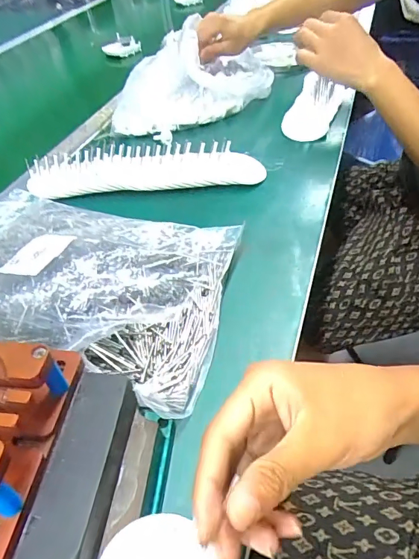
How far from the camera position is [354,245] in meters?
0.731

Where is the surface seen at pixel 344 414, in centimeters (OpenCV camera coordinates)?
(6.7, 6.8, 21.2)

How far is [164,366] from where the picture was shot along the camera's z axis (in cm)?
31.5

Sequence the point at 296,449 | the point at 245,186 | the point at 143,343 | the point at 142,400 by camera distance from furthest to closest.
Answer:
1. the point at 245,186
2. the point at 143,343
3. the point at 142,400
4. the point at 296,449

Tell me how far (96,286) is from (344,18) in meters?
0.493

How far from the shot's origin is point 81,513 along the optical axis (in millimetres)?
200

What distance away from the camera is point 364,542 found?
1.195ft

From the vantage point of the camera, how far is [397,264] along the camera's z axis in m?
0.667

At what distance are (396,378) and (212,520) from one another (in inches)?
4.99

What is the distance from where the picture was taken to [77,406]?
9.34 inches

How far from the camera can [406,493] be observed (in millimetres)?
395

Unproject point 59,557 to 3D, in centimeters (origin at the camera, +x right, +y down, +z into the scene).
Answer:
(-6.6, 12.2, 18.6)

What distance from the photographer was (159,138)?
593mm

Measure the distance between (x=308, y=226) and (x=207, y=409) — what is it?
0.751 feet

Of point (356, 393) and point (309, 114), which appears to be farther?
point (309, 114)

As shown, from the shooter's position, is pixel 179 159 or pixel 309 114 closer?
pixel 179 159

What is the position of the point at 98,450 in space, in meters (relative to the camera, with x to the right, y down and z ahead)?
(-0.058, 0.089, 0.221)

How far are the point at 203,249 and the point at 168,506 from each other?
0.212 metres

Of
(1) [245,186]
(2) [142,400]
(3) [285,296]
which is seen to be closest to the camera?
(2) [142,400]

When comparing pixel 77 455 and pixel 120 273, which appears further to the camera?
pixel 120 273

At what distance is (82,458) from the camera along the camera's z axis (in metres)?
0.217

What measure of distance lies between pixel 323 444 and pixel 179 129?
20.00 inches
